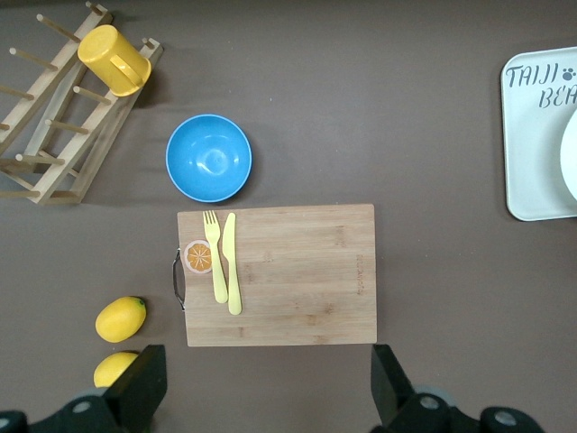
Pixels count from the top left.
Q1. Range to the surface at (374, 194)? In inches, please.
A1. 22.9 inches.

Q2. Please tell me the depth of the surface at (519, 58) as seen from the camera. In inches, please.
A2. Somewhere near 21.6 inches.

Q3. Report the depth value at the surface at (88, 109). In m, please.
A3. The depth is 0.589 meters.

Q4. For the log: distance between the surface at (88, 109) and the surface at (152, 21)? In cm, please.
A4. My estimate is 18.3 centimeters.

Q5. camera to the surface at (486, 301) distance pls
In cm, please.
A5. Close to 58.8 centimeters.

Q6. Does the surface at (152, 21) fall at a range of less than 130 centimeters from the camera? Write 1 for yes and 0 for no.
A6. 1

